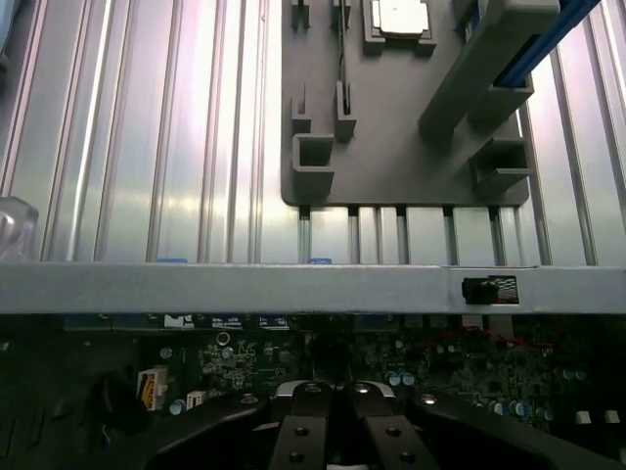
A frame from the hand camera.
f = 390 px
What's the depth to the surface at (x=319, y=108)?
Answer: Approximately 329 millimetres
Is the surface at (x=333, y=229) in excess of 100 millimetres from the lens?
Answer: Yes
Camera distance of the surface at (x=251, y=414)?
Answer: Approximately 94 millimetres
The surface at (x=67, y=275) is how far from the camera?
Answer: Approximately 125 millimetres
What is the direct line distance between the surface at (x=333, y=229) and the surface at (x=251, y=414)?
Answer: Approximately 225 millimetres
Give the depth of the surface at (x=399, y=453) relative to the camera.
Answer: Approximately 75 millimetres
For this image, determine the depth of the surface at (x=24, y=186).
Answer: Approximately 301 millimetres
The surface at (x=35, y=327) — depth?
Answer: Approximately 154 millimetres
